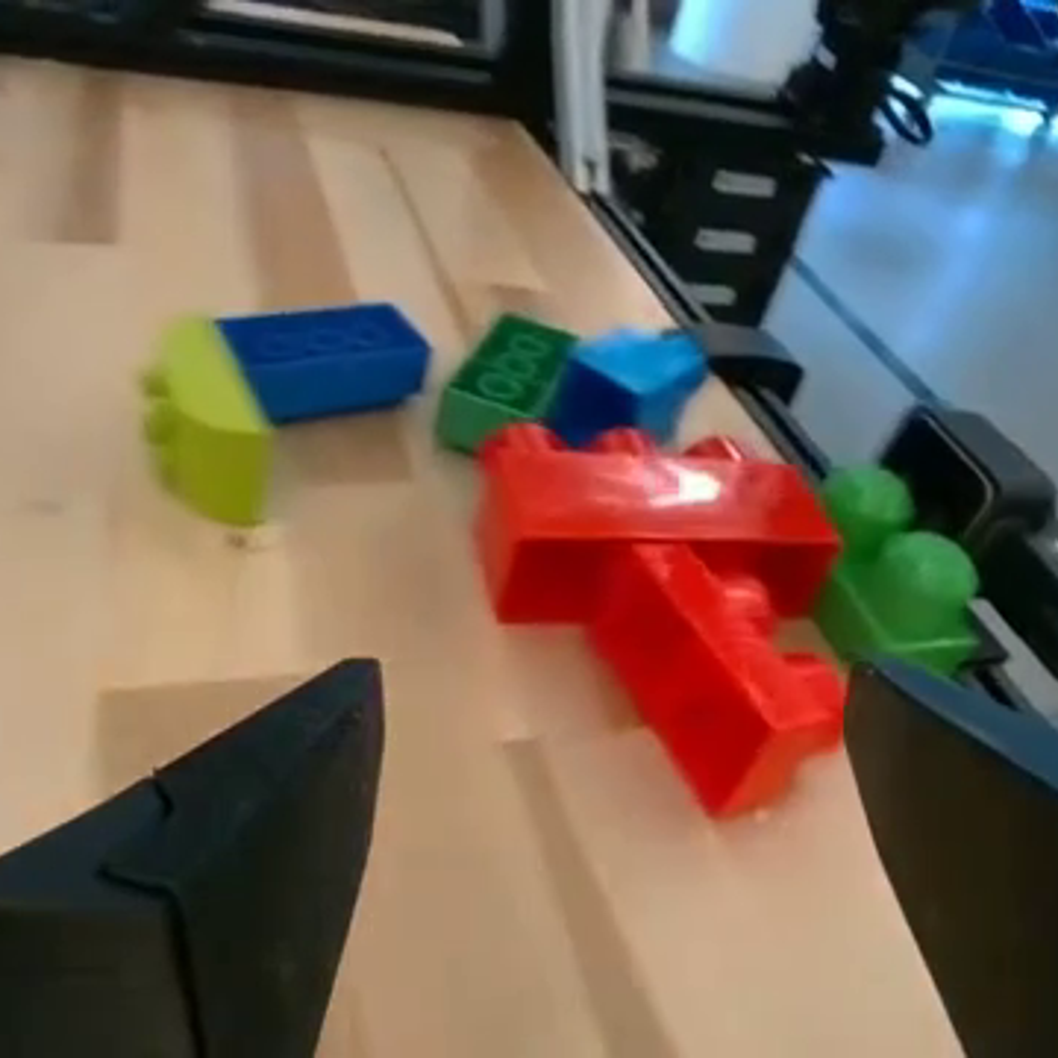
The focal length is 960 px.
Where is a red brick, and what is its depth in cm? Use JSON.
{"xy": [656, 568], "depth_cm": 24.0}
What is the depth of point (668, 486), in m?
0.272
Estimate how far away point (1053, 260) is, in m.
3.316
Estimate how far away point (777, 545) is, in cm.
26.8
